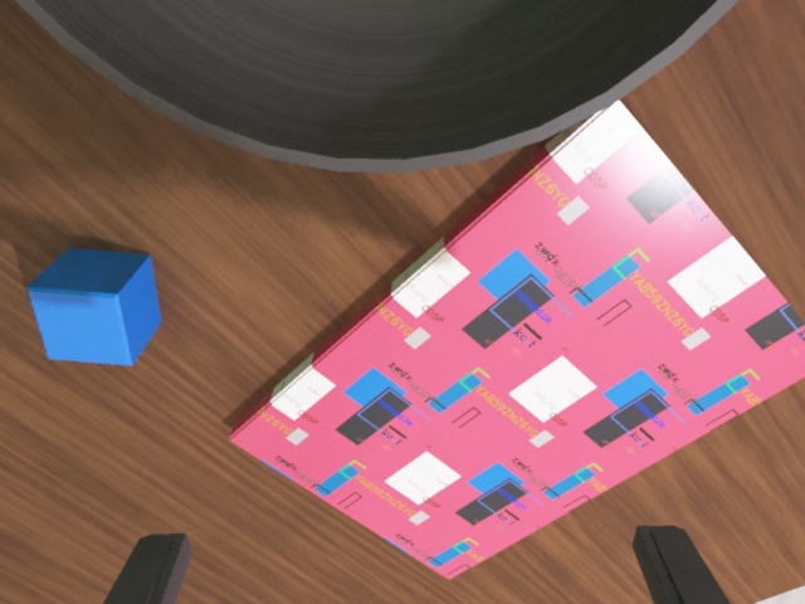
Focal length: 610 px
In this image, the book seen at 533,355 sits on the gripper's right.
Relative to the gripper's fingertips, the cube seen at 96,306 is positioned 9.6 cm left, 1.3 cm up and 7.4 cm forward.
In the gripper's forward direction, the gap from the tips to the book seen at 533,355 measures 8.8 cm.
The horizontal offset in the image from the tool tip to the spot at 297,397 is 4.1 cm left.
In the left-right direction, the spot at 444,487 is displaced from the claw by 1.6 cm right.
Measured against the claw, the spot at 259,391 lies left.
